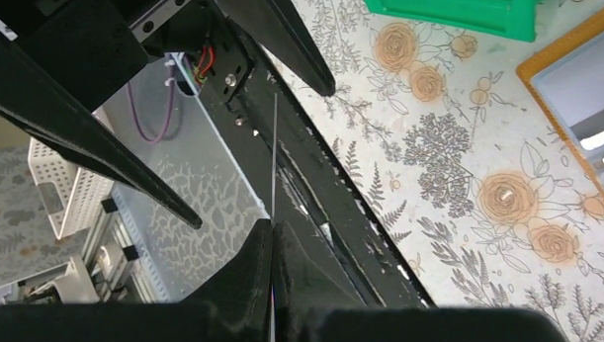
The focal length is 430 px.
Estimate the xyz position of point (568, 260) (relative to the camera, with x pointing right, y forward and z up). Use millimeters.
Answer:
(182, 301, -61)

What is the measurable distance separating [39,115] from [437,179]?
0.298 m

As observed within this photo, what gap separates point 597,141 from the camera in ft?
0.880

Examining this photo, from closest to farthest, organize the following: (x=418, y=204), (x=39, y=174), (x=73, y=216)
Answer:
(x=418, y=204), (x=73, y=216), (x=39, y=174)

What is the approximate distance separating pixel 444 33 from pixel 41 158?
0.897 m

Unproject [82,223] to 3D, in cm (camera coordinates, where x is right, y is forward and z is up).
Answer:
(-45.6, 86.1, -11.0)

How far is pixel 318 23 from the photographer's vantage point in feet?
1.324

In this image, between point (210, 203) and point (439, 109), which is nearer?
point (439, 109)

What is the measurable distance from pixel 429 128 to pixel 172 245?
0.487 m

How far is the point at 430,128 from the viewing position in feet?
1.149

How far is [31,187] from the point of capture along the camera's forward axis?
6.698 feet

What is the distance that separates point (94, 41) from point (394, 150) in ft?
0.880

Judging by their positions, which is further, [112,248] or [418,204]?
[112,248]

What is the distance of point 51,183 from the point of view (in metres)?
0.908

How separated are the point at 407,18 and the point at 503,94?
87mm

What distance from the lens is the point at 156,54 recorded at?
45.0cm

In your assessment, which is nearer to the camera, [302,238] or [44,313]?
[44,313]

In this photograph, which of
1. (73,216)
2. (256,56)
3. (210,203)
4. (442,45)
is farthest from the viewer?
(73,216)

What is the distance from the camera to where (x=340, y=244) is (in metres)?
0.438

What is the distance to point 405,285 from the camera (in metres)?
0.395

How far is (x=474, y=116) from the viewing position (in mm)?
324

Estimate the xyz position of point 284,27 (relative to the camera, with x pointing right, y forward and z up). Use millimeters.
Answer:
(-7, 158, 53)

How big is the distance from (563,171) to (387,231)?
0.153 metres
